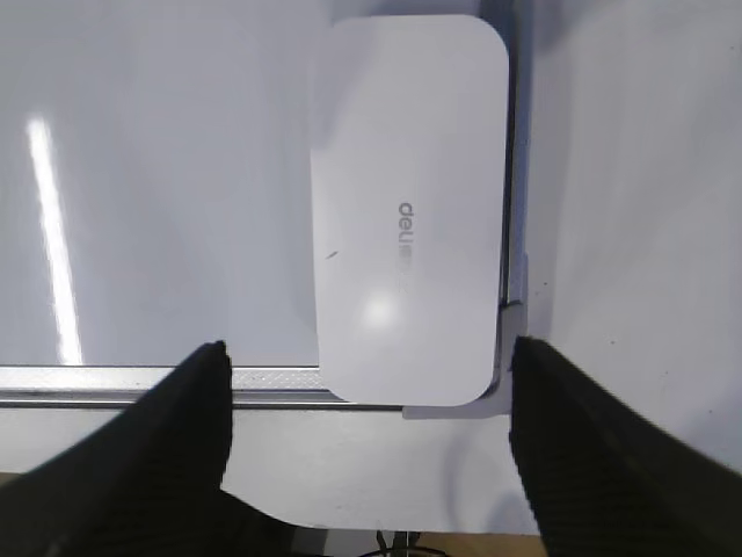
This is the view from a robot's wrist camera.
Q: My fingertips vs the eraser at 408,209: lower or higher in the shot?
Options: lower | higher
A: lower
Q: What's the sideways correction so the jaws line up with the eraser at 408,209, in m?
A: 0.014 m right.
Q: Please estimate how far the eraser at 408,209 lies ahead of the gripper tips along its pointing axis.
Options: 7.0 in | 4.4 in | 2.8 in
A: 2.8 in
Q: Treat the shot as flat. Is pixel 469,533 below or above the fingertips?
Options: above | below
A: below
